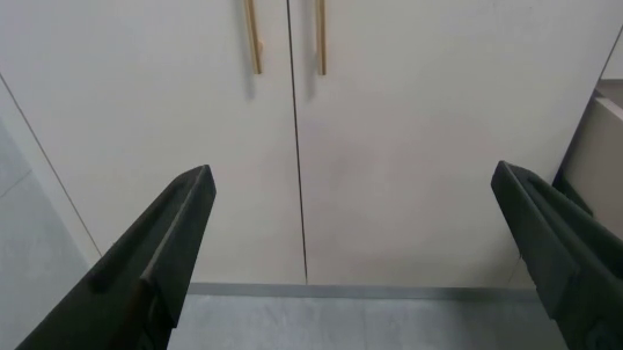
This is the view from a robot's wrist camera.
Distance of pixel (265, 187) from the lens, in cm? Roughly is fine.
The depth is 62cm.
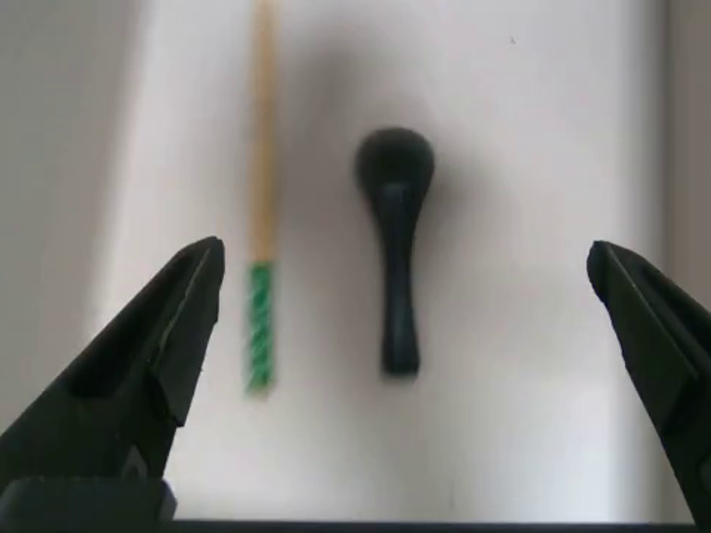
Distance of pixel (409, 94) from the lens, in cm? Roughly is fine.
The depth is 30cm.
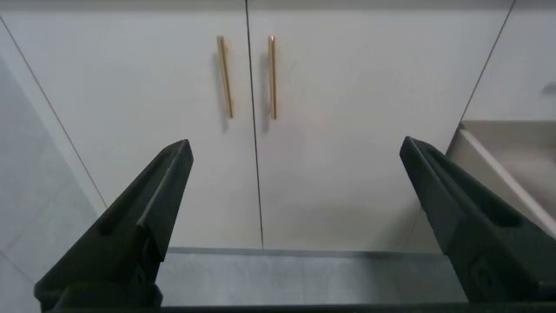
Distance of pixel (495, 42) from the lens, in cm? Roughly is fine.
The depth is 46cm.
